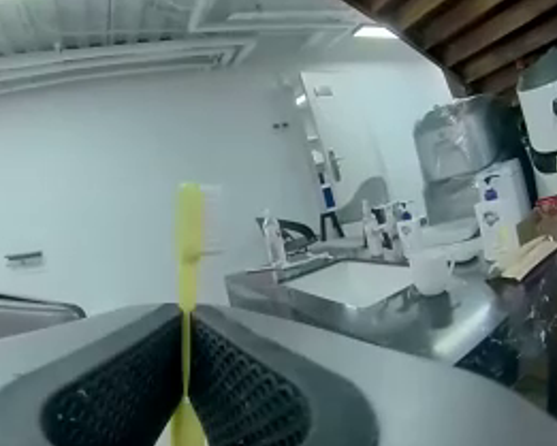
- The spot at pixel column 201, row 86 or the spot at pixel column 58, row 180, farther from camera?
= spot at pixel column 201, row 86
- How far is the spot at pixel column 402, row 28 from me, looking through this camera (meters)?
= 2.20
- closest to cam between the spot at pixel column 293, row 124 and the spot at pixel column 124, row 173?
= spot at pixel column 124, row 173
